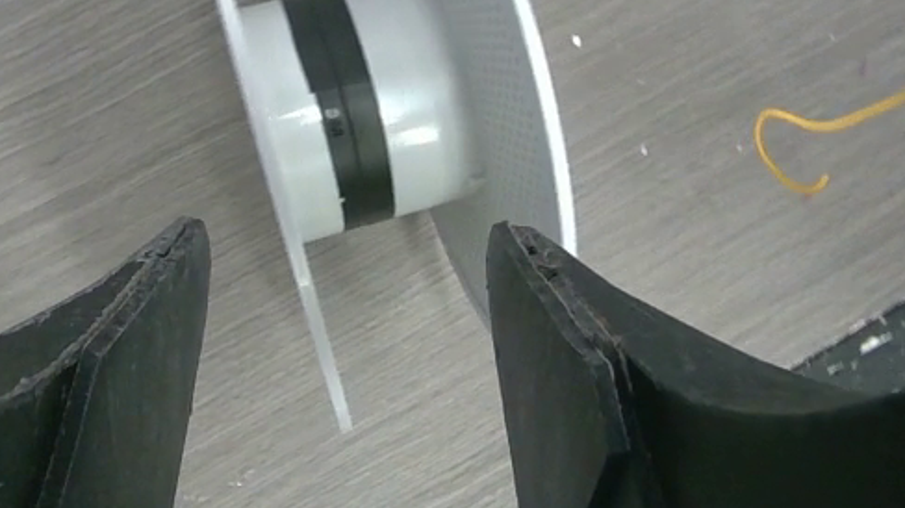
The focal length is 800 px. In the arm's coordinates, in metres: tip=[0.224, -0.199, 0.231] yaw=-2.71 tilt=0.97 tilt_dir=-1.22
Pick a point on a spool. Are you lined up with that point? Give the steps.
Spool: at (388, 63)
Spot straight below the gripper: (326, 226)
Gap right in the picture ≈ 0.016 m
Gap up in the picture ≈ 0.048 m
Picture right, in the arm's axes = (cos(yaw), sin(yaw)) = (cos(-2.71), sin(-2.71)) = (-0.908, -0.418)
Picture up, in the arm's axes = (-sin(yaw), cos(yaw)) = (0.418, -0.908)
Move = gap right * picture right + gap up * picture up = 0.016 * (-0.908, -0.418) + 0.048 * (0.418, -0.908) = (0.006, -0.050) m
Goal = tip + move = (0.224, -0.199) + (0.006, -0.050) = (0.230, -0.249) m
Distance to move = sqrt(0.006^2 + (-0.050)^2) = 0.050 m
Lined up (within 0.02 m)? 0.050 >= 0.02, so no
